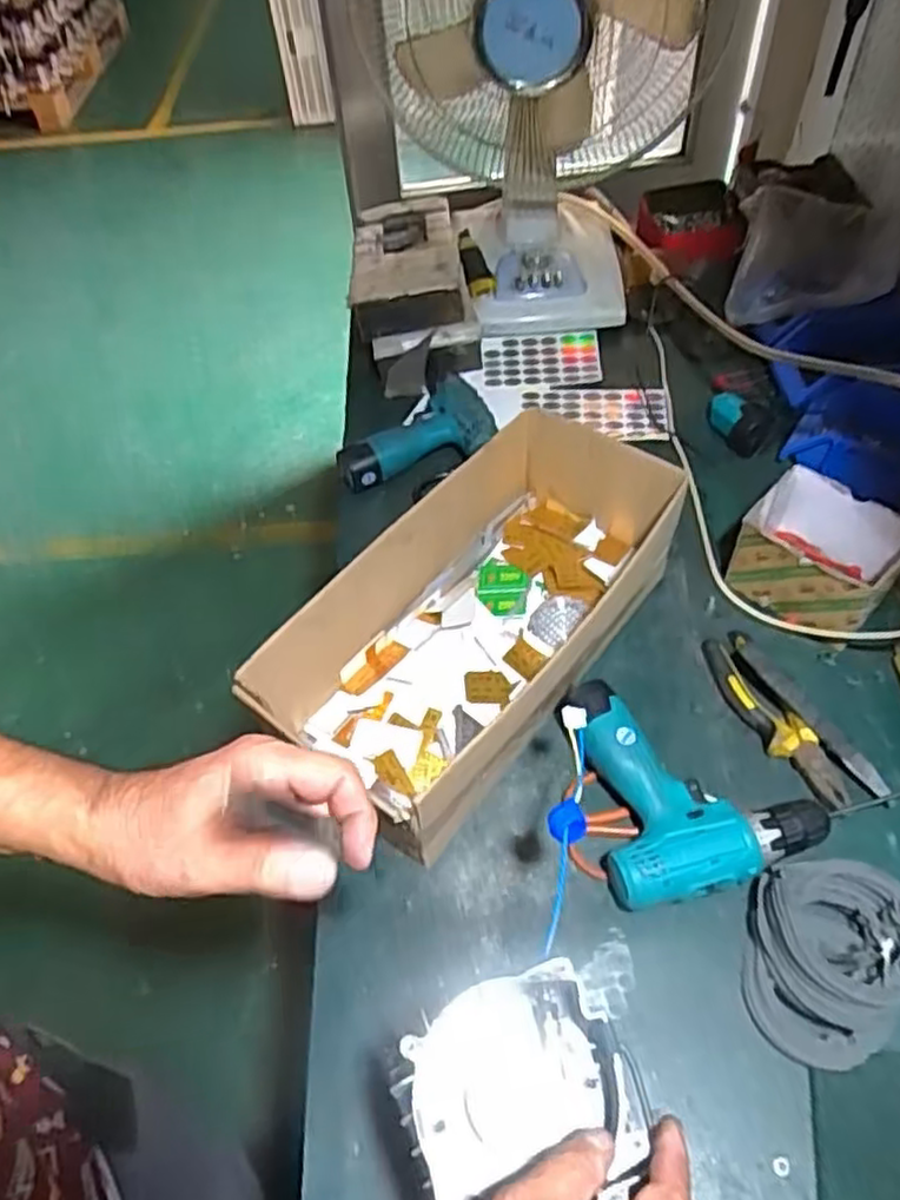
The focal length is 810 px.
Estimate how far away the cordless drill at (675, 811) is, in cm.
71.1
